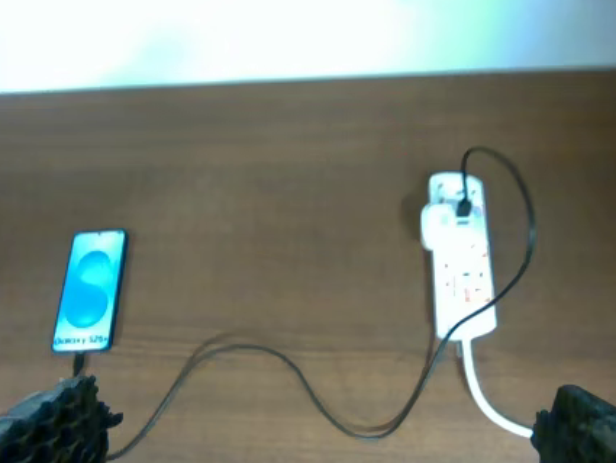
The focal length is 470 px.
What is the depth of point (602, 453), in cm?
7.5
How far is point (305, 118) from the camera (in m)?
0.69
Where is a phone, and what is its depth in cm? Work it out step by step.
Position in the image: (86, 321)
Edge pixels: (81, 351), (99, 230)
Size in pixels = √((99 − 81)² + (351 − 230)²) = 122 px
Real size ≈ 15.8 cm
Depth = focal length × real size / size in pixels = 470 × 15.8 / 122 = 60.9 cm
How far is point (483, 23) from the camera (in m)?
0.63
